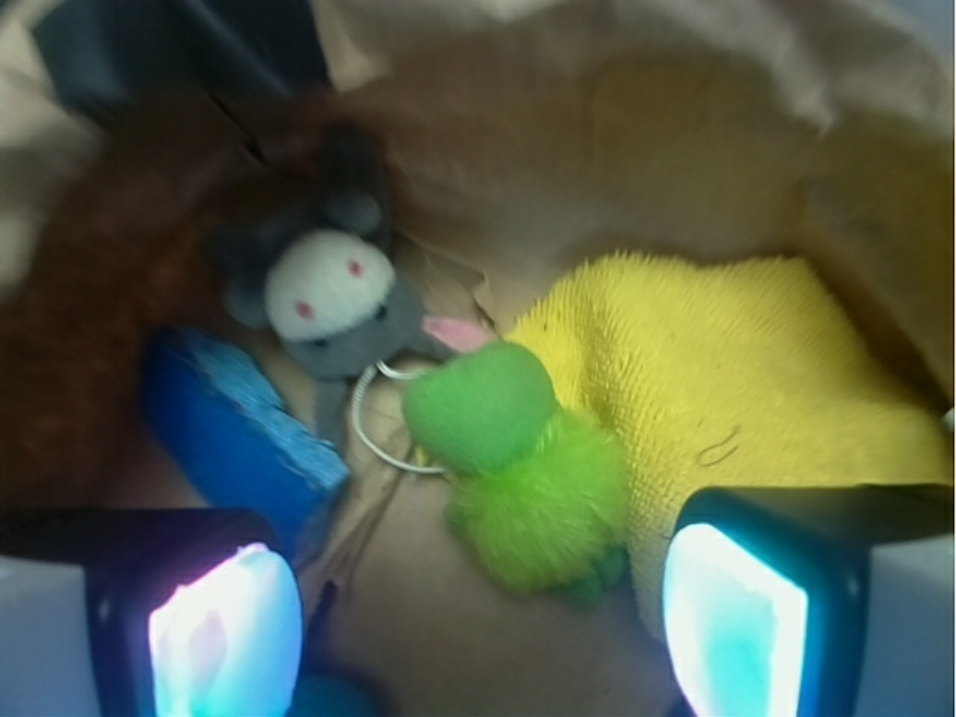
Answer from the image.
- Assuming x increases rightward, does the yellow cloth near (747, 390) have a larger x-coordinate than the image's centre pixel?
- Yes
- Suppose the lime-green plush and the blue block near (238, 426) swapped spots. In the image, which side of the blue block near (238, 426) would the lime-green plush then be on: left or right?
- Left
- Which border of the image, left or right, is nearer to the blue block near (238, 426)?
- Left
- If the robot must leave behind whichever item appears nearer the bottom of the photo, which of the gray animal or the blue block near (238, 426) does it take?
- The gray animal
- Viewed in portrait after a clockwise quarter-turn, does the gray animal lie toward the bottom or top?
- Top
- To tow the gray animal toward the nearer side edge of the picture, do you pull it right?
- No
